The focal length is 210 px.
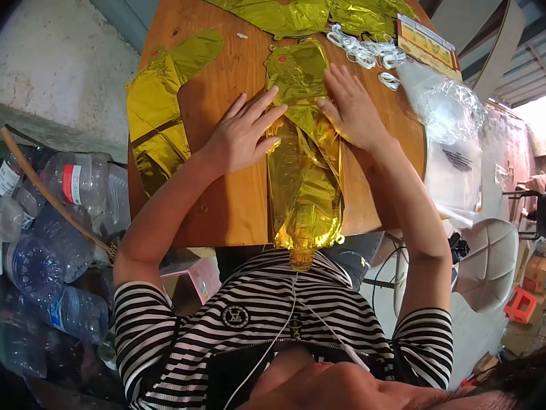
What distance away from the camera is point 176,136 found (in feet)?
1.121

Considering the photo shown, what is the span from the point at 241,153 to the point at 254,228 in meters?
0.126

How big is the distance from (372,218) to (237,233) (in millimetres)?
239

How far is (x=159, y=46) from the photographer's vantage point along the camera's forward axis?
333 millimetres

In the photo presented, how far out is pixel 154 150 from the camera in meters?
0.347

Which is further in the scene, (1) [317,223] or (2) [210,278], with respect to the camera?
(2) [210,278]

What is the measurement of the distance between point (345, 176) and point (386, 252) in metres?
0.933

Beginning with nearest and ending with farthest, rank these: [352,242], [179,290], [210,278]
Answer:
[352,242] → [210,278] → [179,290]

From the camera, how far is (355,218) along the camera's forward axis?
348 mm

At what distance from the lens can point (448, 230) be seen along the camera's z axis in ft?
2.129

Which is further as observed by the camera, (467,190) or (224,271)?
(224,271)

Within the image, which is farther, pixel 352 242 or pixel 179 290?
pixel 179 290

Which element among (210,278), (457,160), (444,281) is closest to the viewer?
(444,281)

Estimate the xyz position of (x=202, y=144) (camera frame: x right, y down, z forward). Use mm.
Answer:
(-127, -107, 347)

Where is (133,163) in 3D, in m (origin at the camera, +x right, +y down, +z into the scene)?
(-0.283, -0.080, 0.350)

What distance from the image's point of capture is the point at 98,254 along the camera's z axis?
0.701 m

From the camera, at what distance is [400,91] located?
33.1cm

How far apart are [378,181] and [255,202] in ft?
0.724

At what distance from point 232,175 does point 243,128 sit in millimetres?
83

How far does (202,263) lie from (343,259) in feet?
2.157

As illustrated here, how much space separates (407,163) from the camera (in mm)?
267

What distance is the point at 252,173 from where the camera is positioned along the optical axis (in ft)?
1.139

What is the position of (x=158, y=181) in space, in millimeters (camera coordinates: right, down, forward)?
(-216, -43, 353)
